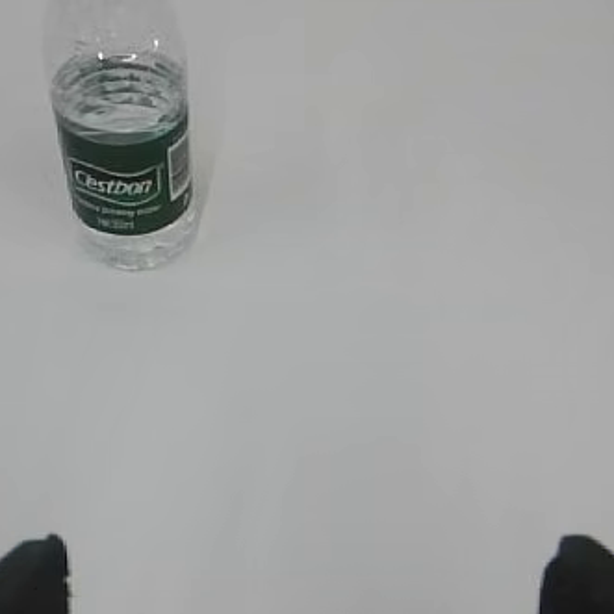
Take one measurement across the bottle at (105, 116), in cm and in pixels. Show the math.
True span ≈ 5.8 cm
Edge pixels: (56, 126), (187, 100)
Span in the image = √((187 − 56)² + (126 − 100)²) = 134 px
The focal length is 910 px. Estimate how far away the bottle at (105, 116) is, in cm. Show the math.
Depth = focal length × true span ÷ span in the image = 910 × 5.8 ÷ 134 = 39.4 cm
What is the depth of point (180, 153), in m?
0.41
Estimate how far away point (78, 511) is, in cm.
37.6
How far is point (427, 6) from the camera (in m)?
0.61
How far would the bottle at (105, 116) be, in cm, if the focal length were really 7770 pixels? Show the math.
Depth = focal length × true span ÷ span in the image = 7770 × 5.8 ÷ 134 = 336.3 cm
